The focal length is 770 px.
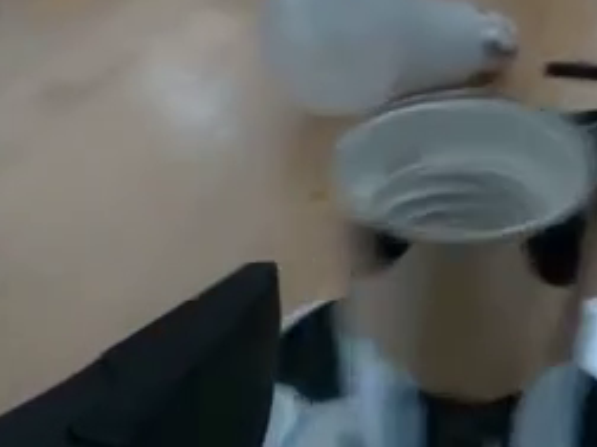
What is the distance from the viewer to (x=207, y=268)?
0.236 meters

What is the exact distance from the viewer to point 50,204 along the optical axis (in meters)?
0.275

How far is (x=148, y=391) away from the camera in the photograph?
2.79 inches

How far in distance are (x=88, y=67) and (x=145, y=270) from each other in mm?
176

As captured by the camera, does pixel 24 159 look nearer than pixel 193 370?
No

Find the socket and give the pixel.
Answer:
(465, 206)

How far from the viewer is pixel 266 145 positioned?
0.298 meters

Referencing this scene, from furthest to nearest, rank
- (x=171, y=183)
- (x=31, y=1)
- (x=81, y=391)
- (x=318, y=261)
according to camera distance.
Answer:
(x=31, y=1)
(x=171, y=183)
(x=318, y=261)
(x=81, y=391)

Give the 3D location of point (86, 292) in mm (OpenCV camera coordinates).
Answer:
(-60, 19, 232)

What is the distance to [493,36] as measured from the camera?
0.308 m

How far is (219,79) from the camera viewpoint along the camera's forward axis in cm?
35.5

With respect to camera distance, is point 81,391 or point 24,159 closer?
point 81,391

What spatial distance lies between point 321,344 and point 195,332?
4.63 inches

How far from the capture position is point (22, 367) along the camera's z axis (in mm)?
208

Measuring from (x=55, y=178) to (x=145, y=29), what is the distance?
0.511 feet

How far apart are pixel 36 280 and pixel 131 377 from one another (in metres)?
0.177

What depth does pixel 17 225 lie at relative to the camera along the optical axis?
0.870 ft

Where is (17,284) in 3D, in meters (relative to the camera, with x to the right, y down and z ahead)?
(-0.081, 0.017, 0.239)
